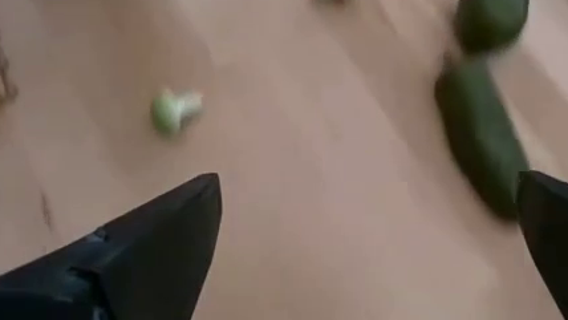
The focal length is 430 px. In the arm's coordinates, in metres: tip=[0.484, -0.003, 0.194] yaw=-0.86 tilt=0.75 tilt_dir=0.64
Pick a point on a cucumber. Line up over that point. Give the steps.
Cucumber: pixel (481, 137)
Going straight down, the gripper lands at: (318, 261)
Offset right in the picture ≈ 0.117 m
Offset up in the picture ≈ 0.085 m
Picture right, in the arm's axes = (cos(yaw), sin(yaw)) = (cos(-0.86), sin(-0.86)) = (0.652, -0.758)
Picture up, in the arm's axes = (-sin(yaw), cos(yaw)) = (0.758, 0.652)
Move = offset right × picture right + offset up × picture up = 0.117 × (0.652, -0.758) + 0.085 × (0.758, 0.652) = (0.141, -0.033) m
New position = tip + move = (0.484, -0.003) + (0.141, -0.033) = (0.625, -0.036) m
Distance to move = √(0.141² + (-0.033)²) = 0.145 m
Lined up already (within 0.02 m)? 0.145 ≥ 0.02, so no
